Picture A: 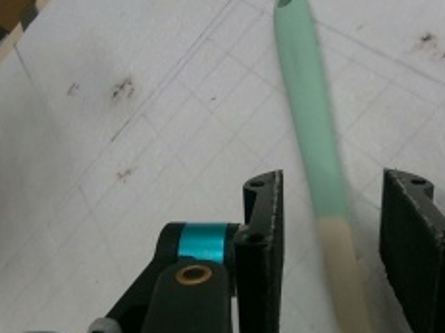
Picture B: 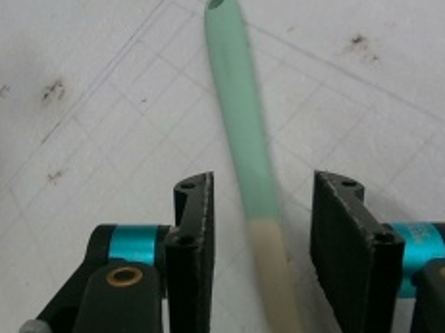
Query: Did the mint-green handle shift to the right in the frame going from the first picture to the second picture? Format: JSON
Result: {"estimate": "no"}
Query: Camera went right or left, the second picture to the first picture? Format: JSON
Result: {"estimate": "left"}
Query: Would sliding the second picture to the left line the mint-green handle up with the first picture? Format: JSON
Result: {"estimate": "no"}
